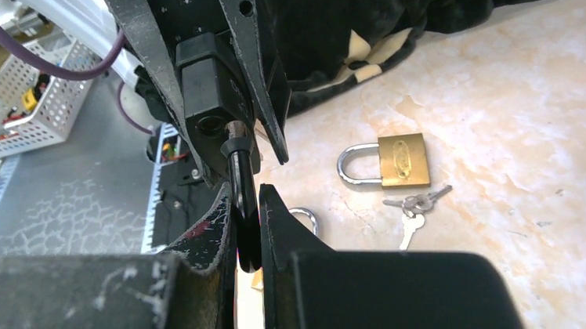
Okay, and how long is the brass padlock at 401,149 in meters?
0.099
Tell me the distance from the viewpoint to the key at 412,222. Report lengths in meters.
0.351
